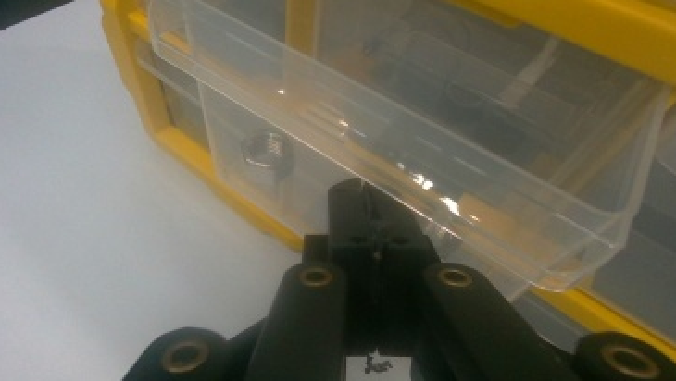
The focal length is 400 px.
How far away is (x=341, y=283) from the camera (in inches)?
2.90

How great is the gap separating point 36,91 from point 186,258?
0.226 m

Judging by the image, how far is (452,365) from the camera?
62 mm

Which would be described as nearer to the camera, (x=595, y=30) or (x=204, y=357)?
(x=204, y=357)

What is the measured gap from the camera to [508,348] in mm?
59

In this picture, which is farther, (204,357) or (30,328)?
(30,328)

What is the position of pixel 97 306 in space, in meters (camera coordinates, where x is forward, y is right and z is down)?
(0.248, -0.153, 0.074)

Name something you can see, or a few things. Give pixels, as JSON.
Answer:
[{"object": "metal nut", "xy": [265, 154]}]

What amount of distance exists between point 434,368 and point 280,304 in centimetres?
3.0

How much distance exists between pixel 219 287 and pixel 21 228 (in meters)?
0.149

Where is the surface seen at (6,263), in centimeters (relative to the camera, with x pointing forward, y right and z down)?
(25.6, -22.0, 4.9)

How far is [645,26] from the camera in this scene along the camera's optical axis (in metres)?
0.092

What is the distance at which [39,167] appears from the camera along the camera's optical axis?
302 millimetres

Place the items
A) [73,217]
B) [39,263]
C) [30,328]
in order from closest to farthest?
1. [30,328]
2. [39,263]
3. [73,217]

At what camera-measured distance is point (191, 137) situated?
11.77 inches

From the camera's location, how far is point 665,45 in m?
0.092

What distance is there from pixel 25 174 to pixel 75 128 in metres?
0.054

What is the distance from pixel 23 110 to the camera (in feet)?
1.095
